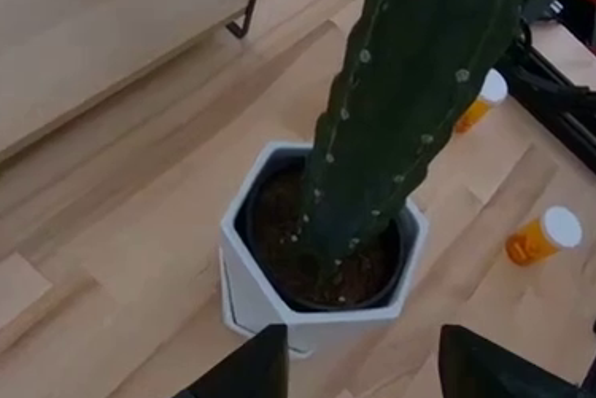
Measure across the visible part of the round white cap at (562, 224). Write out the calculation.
Actual span ≈ 4.2 cm
Edge pixels: (562, 207), (562, 247)
Span in pixels = 247 - 207 = 40 px
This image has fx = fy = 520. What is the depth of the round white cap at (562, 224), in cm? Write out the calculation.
Depth = focal length × actual span / span in pixels = 520 × 4.2 / 40 = 54.6 cm
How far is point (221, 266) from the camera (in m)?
0.46
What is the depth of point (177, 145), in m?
0.48
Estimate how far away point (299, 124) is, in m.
0.54
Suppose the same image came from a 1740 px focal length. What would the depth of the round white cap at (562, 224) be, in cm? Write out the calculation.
Depth = focal length × actual span / span in pixels = 1740 × 4.2 / 40 = 182.7 cm
